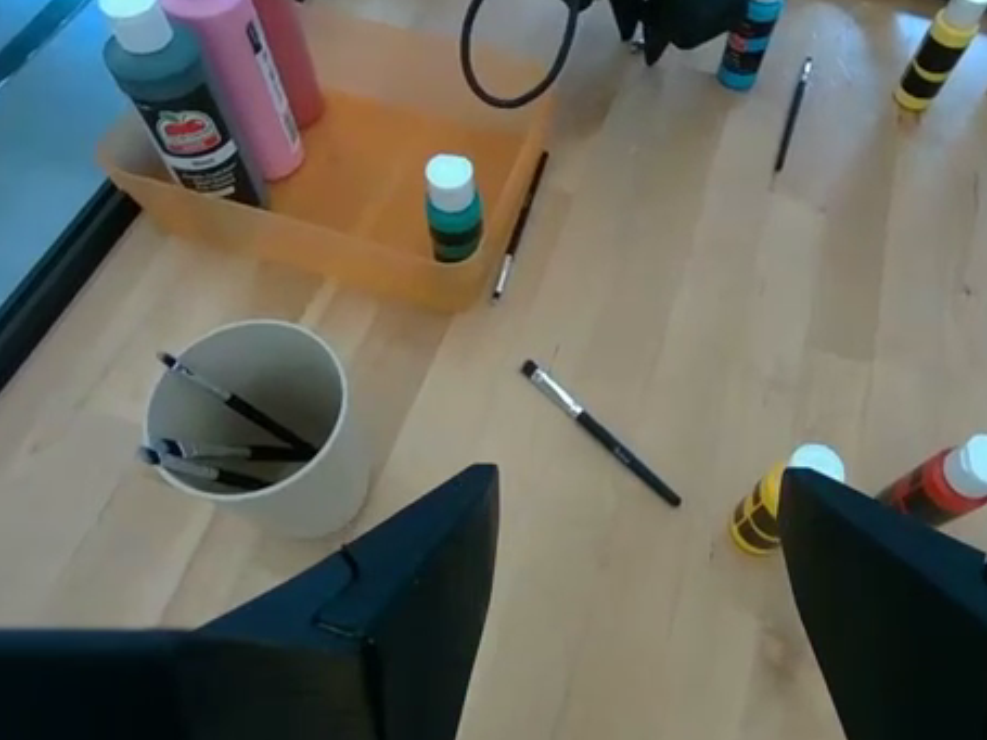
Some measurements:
Q1. When shrinking the frame from the left edge only, which survives the crop longest, the loose paintbrush at pixel column 604, row 435 or the grey cup at pixel column 246, row 432?
A1. The loose paintbrush.

Q2. From the camera's view, does putting your hand on the right side of the loose paintbrush at pixel column 604, row 435 and pushing move the loose paintbrush at pixel column 604, row 435 toward the grey cup at pixel column 246, row 432?
A2. Yes.

